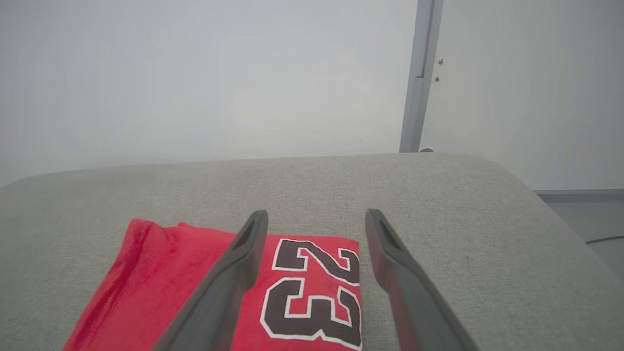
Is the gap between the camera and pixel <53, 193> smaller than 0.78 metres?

yep

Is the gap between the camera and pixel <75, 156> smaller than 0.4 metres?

nope

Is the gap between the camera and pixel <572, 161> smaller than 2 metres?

yep

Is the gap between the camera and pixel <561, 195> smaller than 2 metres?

yep

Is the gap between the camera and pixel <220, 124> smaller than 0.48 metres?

nope

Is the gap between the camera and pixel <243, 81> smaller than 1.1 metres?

yep

